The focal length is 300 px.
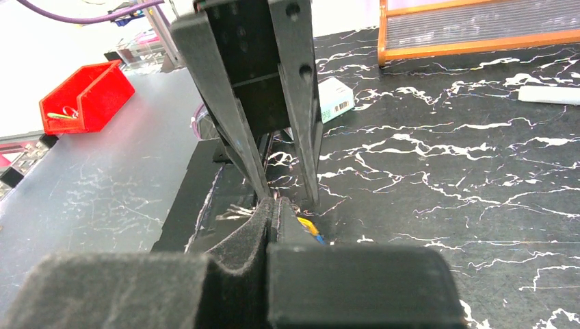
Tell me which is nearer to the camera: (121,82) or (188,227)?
(188,227)

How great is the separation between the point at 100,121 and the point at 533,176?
0.736 meters

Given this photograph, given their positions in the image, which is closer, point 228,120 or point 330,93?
point 228,120

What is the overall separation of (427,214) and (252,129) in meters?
0.208

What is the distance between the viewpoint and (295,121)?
0.572ft

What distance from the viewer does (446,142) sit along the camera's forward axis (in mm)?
369

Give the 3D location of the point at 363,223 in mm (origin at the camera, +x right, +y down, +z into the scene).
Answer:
(80, 60, 323)

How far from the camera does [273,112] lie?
0.708 feet

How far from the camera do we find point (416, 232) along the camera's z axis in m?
0.301

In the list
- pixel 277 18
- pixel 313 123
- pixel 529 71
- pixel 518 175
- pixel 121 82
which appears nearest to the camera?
pixel 277 18

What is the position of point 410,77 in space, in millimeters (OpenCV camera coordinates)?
(194, -144, 476)

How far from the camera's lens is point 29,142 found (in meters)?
0.626

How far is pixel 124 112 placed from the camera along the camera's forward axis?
0.652 m

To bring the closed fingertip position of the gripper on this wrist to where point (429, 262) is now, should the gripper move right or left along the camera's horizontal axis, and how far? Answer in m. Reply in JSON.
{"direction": "right", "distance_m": 0.023}

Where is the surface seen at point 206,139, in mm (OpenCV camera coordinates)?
(-142, -47, 499)

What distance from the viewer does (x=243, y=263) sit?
0.065m

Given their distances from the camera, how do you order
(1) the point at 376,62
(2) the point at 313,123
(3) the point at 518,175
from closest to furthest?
(2) the point at 313,123 → (3) the point at 518,175 → (1) the point at 376,62

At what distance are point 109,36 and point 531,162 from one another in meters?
1.231

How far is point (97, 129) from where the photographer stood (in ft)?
2.024

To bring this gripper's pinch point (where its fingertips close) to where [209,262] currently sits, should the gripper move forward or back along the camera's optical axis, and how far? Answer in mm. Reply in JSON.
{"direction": "back", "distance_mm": 110}

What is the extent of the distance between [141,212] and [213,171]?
0.116 metres

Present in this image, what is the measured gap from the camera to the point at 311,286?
31 millimetres

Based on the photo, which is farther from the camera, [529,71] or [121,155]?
[121,155]

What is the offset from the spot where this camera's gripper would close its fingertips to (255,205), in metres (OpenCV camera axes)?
(-0.037, 0.031, 0.235)

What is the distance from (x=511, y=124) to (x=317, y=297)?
433 mm

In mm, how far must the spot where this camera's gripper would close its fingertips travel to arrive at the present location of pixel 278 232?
54

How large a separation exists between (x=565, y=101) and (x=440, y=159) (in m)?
0.172
